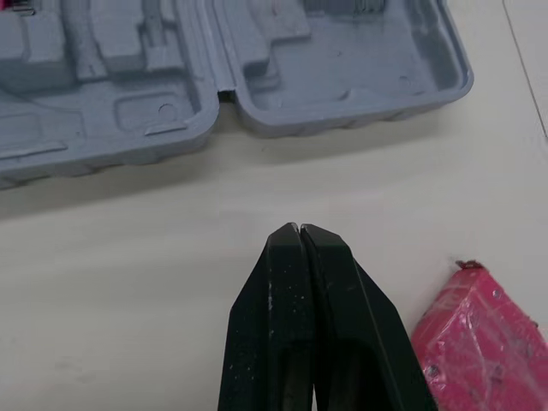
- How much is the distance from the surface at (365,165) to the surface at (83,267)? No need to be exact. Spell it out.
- Five inches.
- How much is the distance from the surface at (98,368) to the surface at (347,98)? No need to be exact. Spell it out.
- Six inches.
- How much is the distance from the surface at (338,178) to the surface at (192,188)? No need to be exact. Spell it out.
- Three inches.
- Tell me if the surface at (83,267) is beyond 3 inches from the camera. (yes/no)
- Yes.
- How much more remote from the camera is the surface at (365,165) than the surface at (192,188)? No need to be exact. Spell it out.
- One inch.
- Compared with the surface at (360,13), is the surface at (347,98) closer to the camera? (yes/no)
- Yes.
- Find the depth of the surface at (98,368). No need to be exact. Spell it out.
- Five inches.
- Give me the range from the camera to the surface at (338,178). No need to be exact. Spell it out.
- Six inches.
